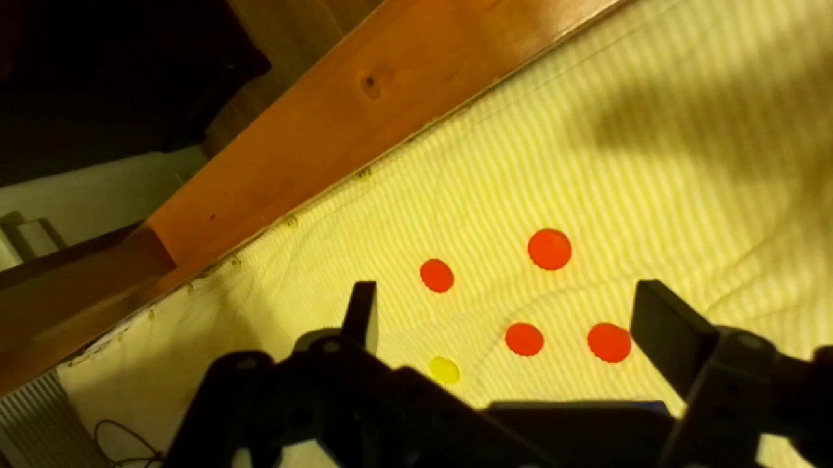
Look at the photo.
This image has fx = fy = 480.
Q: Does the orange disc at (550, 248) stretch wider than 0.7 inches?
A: Yes.
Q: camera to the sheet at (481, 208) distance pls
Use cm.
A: About 37 centimetres.
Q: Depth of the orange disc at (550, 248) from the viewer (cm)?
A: About 36 centimetres.
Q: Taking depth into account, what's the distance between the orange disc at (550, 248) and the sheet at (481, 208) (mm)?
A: About 60 millimetres.
